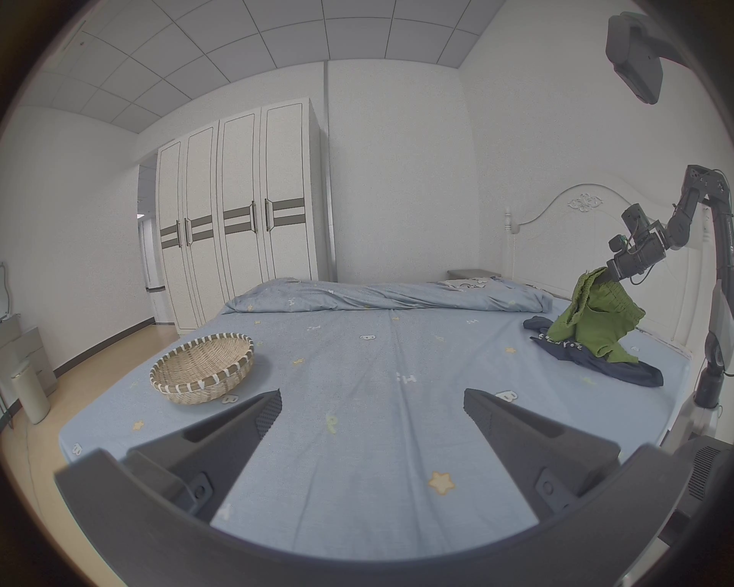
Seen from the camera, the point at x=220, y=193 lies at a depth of 123.2cm.
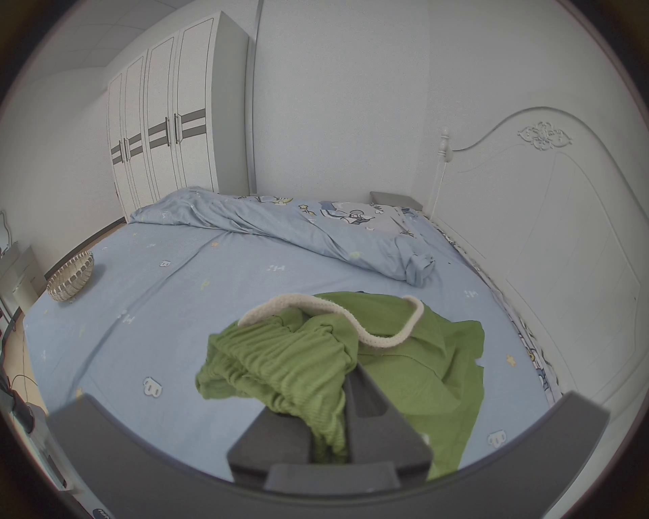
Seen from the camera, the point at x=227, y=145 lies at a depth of 112.9cm.
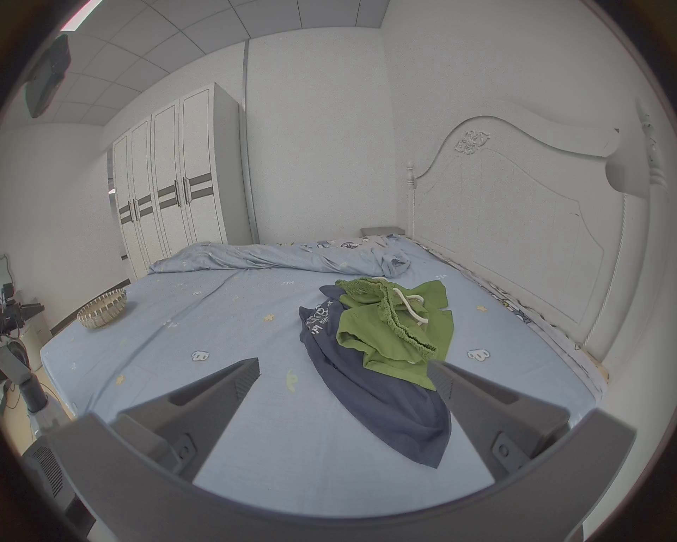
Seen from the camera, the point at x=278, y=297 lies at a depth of 60.2cm.
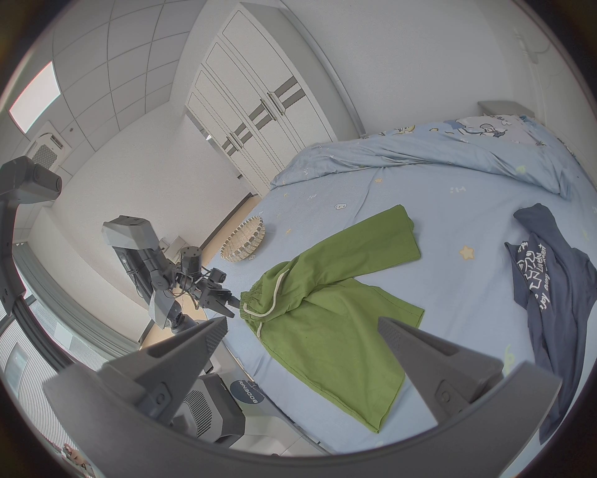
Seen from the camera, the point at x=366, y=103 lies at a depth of 117.6cm.
